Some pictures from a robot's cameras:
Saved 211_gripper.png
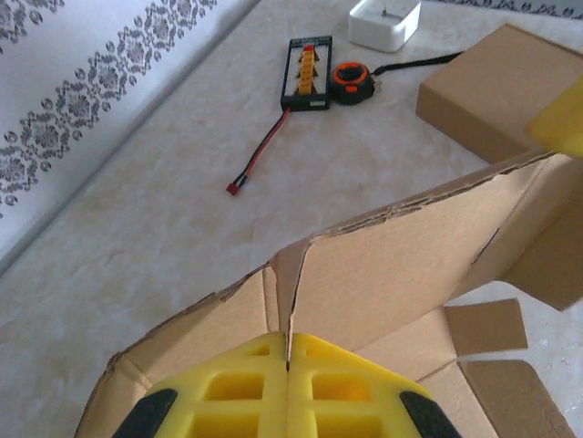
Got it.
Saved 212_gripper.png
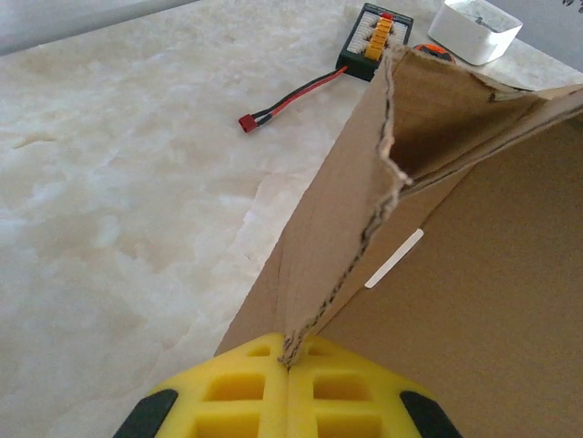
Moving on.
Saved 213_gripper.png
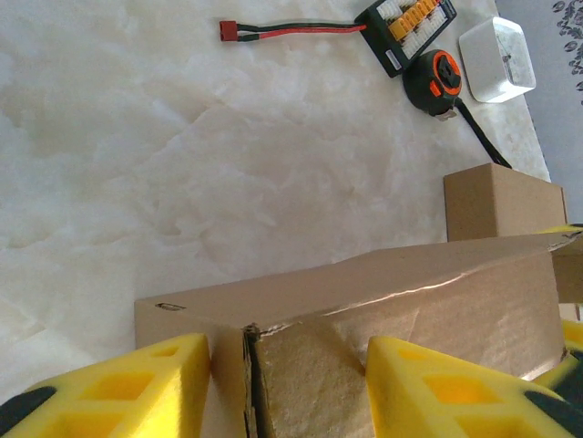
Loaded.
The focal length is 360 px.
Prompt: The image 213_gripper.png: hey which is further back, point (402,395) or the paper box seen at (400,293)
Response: paper box seen at (400,293)

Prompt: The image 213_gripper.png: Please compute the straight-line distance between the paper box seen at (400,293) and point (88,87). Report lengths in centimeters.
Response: 20.8

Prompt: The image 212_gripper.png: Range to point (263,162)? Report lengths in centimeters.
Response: 30.0

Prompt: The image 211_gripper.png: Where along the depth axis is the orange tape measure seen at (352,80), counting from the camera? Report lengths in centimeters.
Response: 46.9

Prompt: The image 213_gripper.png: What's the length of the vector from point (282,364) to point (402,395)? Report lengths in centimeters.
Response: 2.7

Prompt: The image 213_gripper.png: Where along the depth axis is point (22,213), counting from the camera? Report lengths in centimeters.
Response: 18.4

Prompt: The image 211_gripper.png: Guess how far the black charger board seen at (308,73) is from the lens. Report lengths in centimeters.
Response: 50.9

